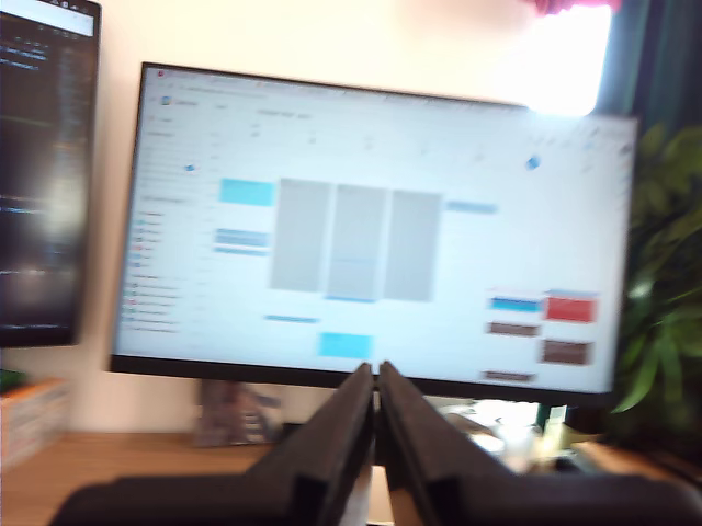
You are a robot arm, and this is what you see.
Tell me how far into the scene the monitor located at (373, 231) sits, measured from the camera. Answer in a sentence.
That's 0.536 m.
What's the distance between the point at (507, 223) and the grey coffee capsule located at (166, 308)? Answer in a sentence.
I can't see the grey coffee capsule here.
